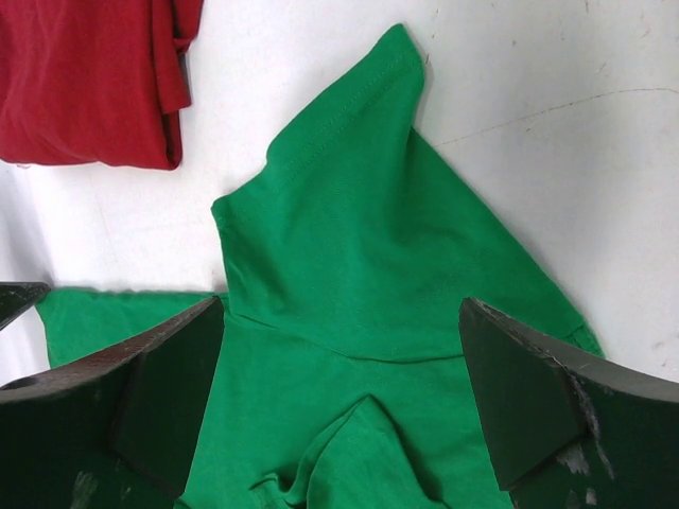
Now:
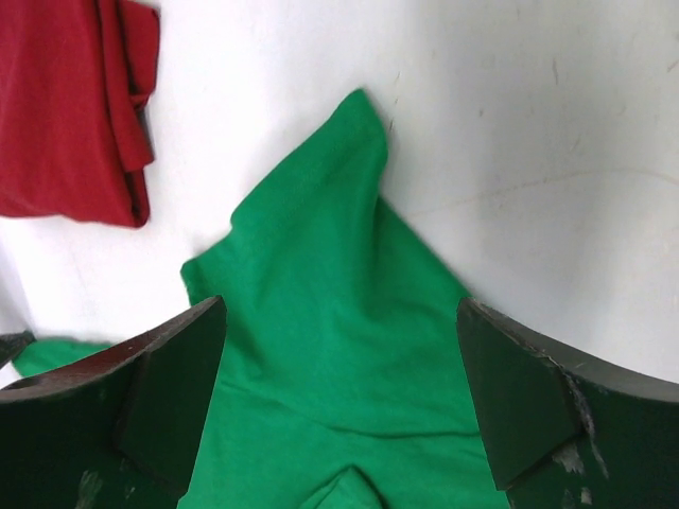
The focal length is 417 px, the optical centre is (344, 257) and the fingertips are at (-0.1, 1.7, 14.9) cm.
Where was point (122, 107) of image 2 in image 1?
[165, 50]
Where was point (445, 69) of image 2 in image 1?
[481, 3]
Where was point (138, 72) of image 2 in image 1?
[183, 17]
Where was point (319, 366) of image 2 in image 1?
[342, 296]
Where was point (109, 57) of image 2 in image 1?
[157, 1]
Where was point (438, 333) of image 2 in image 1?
[463, 255]
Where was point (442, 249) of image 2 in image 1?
[471, 175]
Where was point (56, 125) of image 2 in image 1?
[100, 67]
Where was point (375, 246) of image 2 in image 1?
[405, 174]
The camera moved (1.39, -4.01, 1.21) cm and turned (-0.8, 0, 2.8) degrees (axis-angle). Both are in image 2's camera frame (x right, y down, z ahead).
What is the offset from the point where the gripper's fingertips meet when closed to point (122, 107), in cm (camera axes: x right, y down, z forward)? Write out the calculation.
Match in image 1: (165, 50)
Lens distortion: small
Corrected for the turn = (165, 50) rotated by (0.8, 0, -2.8) degrees = (154, 52)
Shift in y = 52 - 107 = -55 px
Pixels from centre = 52 - 257 = -205 px
Depth = (focal length * move down - pixels from centre * move ahead) / shift = (417 * (-4.01) - (-205) * 1.21) / (-55) = (-1672.17 - (-248.05)) / (-55) = -1424.12 / (-55) = 25.9 cm
Right of the camera: about -14.0 cm
Down from the camera: about -9.4 cm
From the fingertips = (right, down, depth) - fingertips = (-14.0, -9.4, 25.9) - (-0.1, 1.7, 14.9) = (-13.9, -11.1, 11.0) cm
Between the fingers? no
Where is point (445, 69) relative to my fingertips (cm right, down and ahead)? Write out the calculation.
Match in image 1: (481, 3)
Lens distortion: small
Corrected for the turn = (481, 3) rotated by (0.8, 0, -2.8) degrees = (469, -12)
Shift in y = -12 - 69 = -81 px
Pixels from centre = -12 - 257 = -269 px
Depth = (focal length * move down - pixels from centre * move ahead) / shift = (417 * (-4.01) - (-269) * 1.21) / (-81) = (-1672.17 - (-325.49)) / (-81) = -1346.68 / (-81) = 16.6 cm
Right of the camera = (x - centre x) * depth / focal length = (445 - 344) * 16.6 / 417 = 4.0 cm
Down from the camera = (y - centre y) * depth / focal length = (69 - 257) * 16.6 / 417 = -7.5 cm
From the fingertips = (right, down, depth) - fingertips = (4.0, -7.5, 16.6) - (-0.1, 1.7, 14.9) = (4.1, -9.2, 1.7) cm
Between the fingers? no
